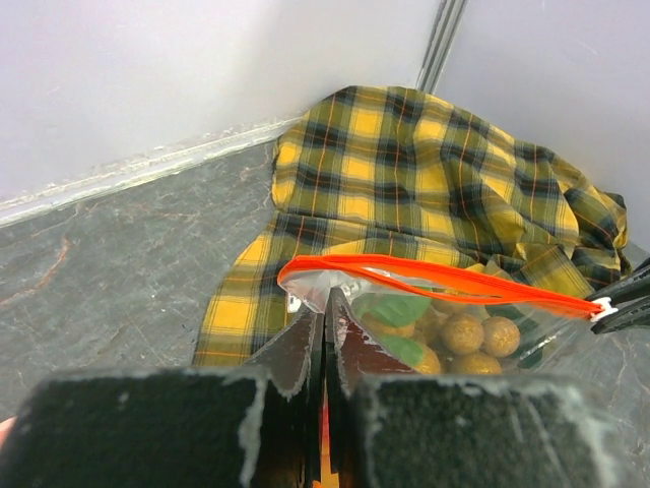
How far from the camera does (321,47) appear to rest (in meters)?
0.679

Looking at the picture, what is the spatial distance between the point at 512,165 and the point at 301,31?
0.413 m

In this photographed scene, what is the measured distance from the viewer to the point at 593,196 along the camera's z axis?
2.110 ft

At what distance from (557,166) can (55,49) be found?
2.484ft

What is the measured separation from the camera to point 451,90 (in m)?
0.891

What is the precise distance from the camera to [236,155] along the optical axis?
2.174ft

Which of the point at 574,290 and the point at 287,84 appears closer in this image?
the point at 574,290

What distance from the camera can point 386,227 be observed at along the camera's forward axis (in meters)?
0.606

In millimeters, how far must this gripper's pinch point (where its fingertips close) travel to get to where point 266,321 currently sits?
330

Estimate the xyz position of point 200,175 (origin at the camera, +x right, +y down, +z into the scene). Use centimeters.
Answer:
(-20.3, -10.5, 61.5)

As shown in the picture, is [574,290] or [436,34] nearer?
[574,290]

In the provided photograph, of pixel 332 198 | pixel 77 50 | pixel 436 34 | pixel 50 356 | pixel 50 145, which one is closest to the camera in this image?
pixel 50 356

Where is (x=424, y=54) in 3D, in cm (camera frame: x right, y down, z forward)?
(20.8, -42.3, 88.4)

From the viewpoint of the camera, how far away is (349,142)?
28.07 inches

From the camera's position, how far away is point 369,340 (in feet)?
0.313

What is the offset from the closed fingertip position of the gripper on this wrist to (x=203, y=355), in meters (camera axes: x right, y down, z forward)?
(-0.135, 0.101, 0.276)

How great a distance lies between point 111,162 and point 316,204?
303mm

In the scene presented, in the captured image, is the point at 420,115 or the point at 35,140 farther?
the point at 420,115

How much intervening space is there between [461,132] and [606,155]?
262mm

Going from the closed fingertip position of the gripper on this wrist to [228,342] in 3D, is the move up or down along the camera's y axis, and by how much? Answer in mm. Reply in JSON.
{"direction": "down", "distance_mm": 91}

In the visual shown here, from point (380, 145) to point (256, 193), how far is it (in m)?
0.251

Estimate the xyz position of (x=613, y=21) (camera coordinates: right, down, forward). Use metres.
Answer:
(0.451, -0.353, 0.625)

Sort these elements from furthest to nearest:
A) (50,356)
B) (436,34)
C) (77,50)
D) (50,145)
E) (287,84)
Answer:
1. (436,34)
2. (287,84)
3. (50,145)
4. (77,50)
5. (50,356)

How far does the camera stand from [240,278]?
497 mm

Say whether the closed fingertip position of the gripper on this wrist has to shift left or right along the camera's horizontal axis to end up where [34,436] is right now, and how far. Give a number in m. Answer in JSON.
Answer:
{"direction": "left", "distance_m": 0.021}

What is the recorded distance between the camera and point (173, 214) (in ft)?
1.817

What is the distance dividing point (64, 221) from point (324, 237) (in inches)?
13.56
